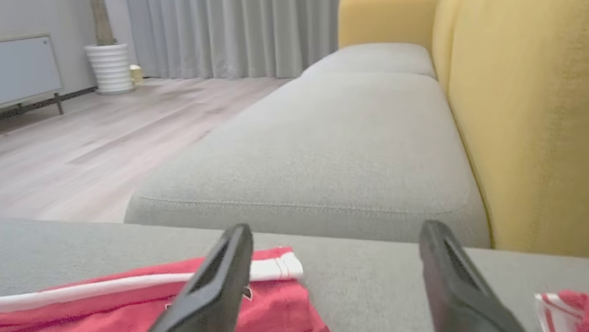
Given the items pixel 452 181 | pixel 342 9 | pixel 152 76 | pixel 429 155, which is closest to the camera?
pixel 452 181

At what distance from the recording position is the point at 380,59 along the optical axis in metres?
1.902

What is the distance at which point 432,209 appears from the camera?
0.552 m

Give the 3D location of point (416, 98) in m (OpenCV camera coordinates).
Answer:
(0.317, -0.175, 1.076)

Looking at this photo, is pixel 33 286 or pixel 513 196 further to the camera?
pixel 513 196

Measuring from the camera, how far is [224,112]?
2.662 metres

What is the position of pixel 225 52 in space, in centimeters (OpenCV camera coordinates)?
(-61.7, -102.4, 396.8)

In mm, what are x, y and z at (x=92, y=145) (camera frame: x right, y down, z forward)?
(-986, -95, 2141)

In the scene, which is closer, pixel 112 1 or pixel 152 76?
pixel 112 1

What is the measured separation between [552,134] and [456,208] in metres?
0.162

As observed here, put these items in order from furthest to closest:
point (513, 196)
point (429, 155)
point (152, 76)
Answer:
point (152, 76) → point (429, 155) → point (513, 196)

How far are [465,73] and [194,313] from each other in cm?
107.0

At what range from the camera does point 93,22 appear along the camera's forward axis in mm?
3554

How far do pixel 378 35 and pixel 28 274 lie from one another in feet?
8.619

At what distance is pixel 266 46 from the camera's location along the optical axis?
3845 millimetres

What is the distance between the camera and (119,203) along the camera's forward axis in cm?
146.0

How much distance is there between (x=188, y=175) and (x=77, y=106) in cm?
285.5

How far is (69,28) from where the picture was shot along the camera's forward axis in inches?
131.71

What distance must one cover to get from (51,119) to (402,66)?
221.4cm

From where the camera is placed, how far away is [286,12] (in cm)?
370.8

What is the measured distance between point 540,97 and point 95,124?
2551 millimetres

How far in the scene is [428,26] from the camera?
2.562 m
